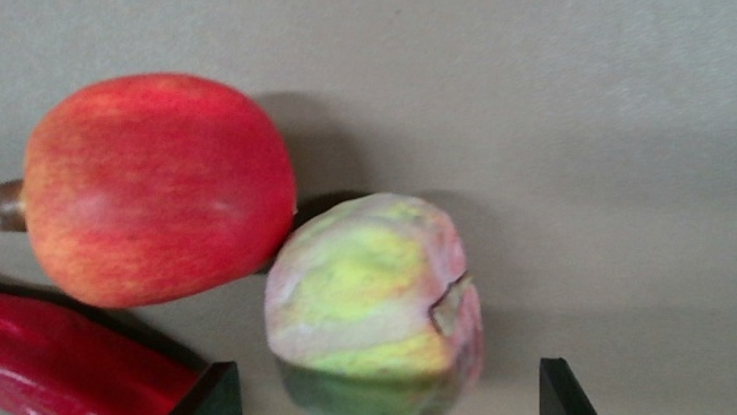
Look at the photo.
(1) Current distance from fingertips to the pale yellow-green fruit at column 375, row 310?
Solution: It measures 4.4 centimetres.
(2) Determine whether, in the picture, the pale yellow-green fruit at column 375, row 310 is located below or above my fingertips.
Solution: In the picture, the pale yellow-green fruit at column 375, row 310 is above the fingertips.
